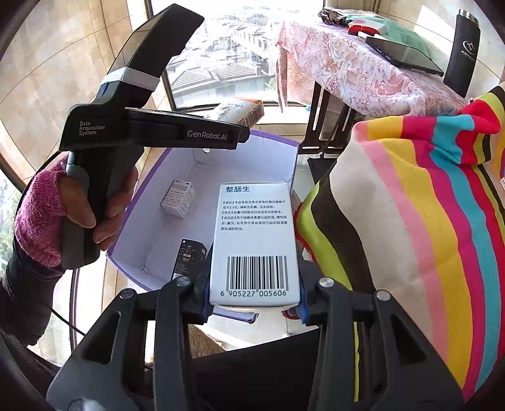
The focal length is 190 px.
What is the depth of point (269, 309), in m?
0.076
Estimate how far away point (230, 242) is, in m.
0.093
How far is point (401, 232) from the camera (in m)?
0.129
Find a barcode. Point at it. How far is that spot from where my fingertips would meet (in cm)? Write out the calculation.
Where the fingertips would meet: at (255, 254), depth ~ 12.9 cm
Barcode: at (257, 274), depth ~ 8.3 cm
Ahead = object depth - fingertip depth = 8.3 - 12.9 = -4.6 cm
Right of the fingertips ~ 0.0 cm
Down from the fingertips ~ -0.3 cm
Straight-line distance = sqrt(ahead**2 + right**2 + down**2) = sqrt((-4.6)**2 + 0.0**2 + (-0.3)**2) = 4.6 cm
